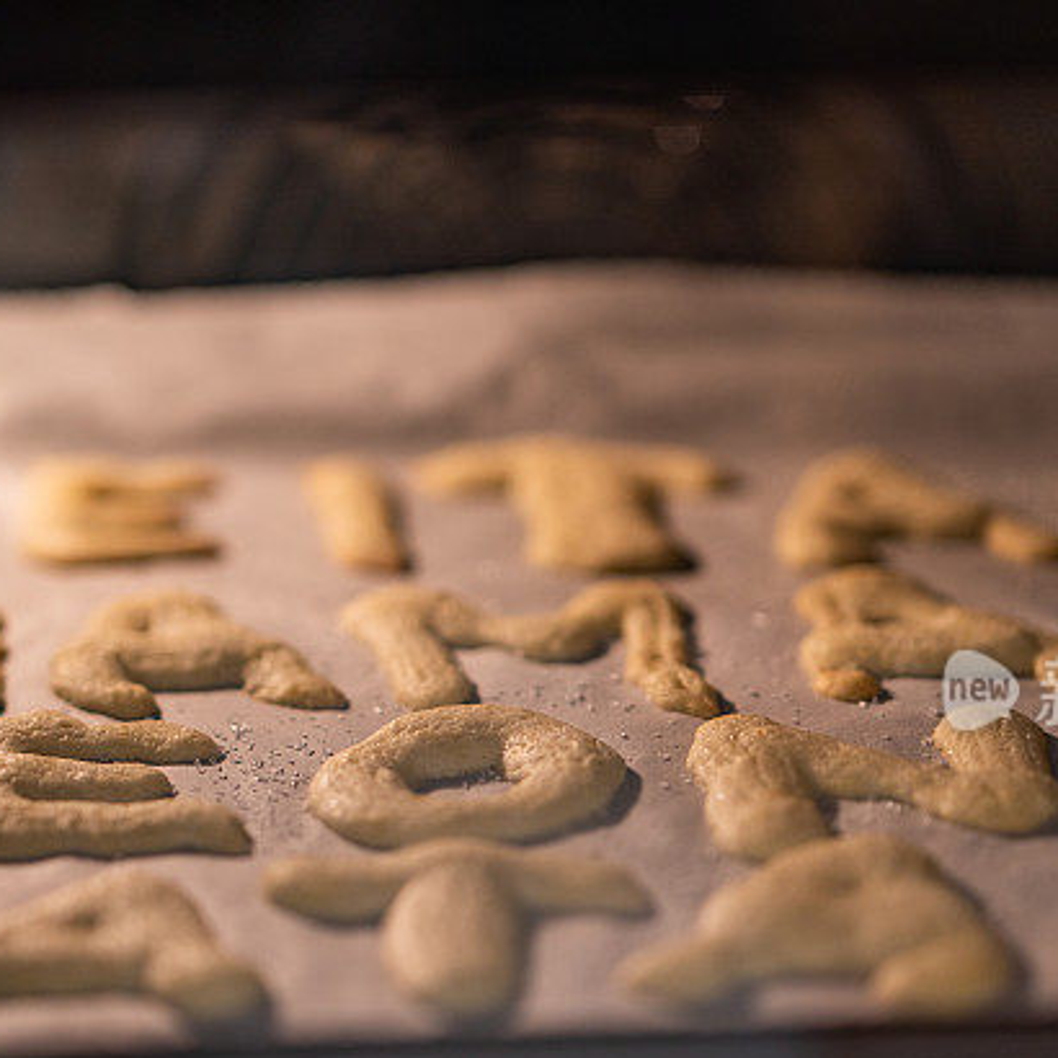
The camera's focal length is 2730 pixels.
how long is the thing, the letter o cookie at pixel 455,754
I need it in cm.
6.1 centimeters
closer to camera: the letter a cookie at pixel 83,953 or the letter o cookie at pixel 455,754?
the letter a cookie
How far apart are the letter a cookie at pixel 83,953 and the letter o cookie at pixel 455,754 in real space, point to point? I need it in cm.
10.0 centimeters
